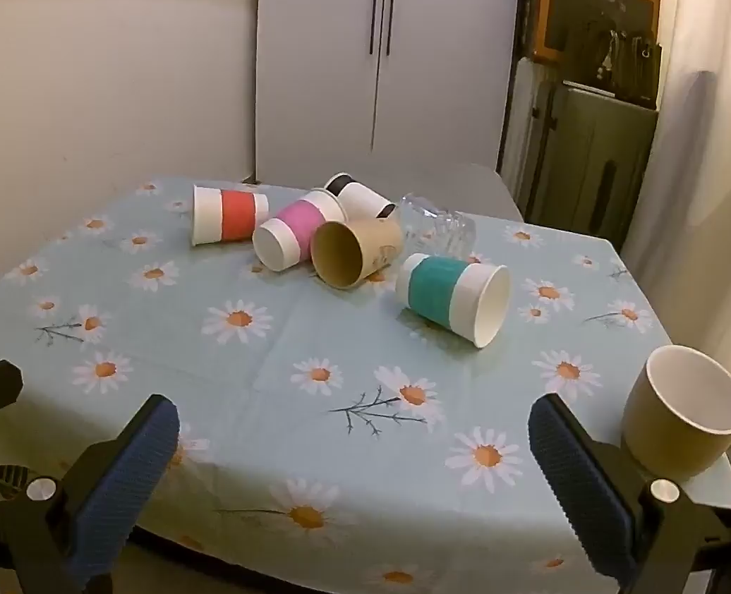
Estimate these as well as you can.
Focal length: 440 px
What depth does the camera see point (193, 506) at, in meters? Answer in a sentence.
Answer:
The range from the camera to point (193, 506) is 0.269 m.
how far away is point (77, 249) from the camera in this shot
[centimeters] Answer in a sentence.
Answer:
Relative to the camera, point (77, 249) sits at a depth of 47.4 cm.
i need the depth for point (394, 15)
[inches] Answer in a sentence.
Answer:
The distance from the camera to point (394, 15) is 53.5 in.
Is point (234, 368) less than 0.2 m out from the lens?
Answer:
No.
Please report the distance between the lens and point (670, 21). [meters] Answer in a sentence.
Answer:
Point (670, 21) has a depth from the camera of 0.856 m.
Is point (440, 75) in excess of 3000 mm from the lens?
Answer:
No.
